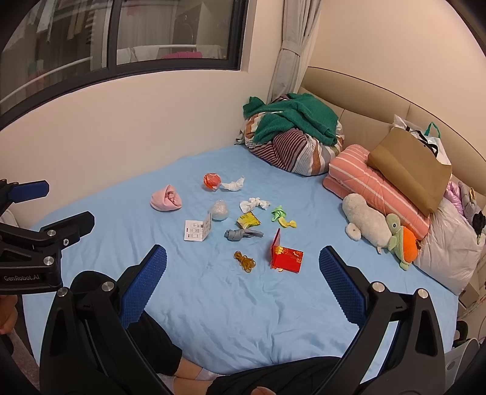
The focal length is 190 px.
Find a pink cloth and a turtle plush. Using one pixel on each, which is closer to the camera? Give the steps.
Pink cloth: at (166, 199), depth ~ 63.9 cm
Turtle plush: at (400, 243), depth ~ 54.1 cm
Comparison: 54.1 < 63.9
Answer: turtle plush
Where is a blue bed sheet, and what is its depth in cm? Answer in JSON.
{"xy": [231, 320], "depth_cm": 39.8}
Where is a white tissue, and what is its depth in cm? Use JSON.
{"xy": [235, 185], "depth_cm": 79.7}
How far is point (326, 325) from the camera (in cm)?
38.2
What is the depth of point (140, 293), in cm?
7.7
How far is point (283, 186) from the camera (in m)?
0.881
